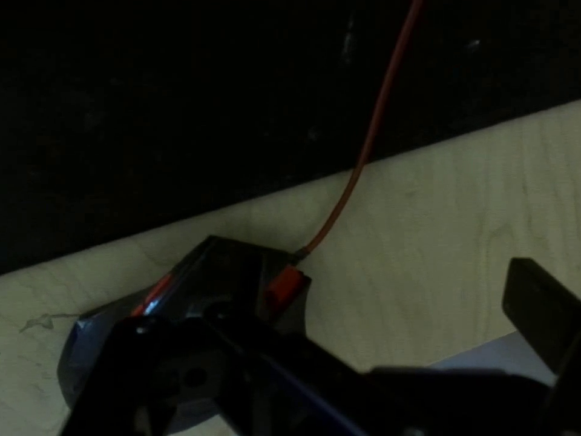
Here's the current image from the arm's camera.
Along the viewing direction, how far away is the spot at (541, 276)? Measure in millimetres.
Roughly 138 millimetres from the viewpoint.
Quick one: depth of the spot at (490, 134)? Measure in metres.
0.191 metres from the camera.
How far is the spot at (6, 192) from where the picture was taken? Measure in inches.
I'd estimate 6.5 inches.
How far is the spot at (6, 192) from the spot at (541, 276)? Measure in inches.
Looks like 7.3 inches.
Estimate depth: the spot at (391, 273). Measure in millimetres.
Roughly 215 millimetres from the viewpoint.
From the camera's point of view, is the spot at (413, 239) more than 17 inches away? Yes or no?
no
